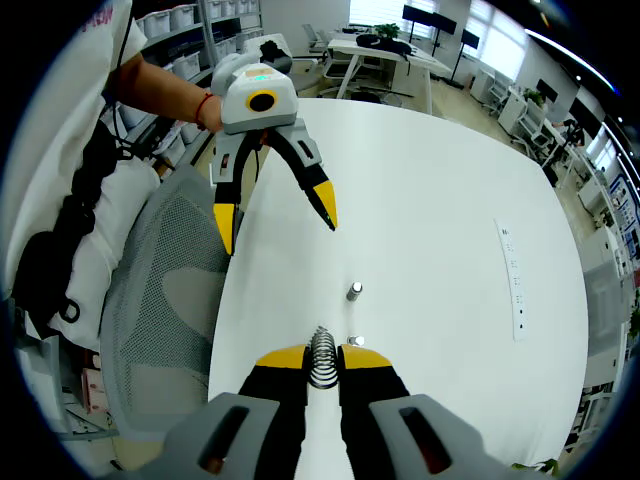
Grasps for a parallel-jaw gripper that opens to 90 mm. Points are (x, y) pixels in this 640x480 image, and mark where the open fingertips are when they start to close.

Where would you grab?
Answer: [[343, 287], [363, 299]]

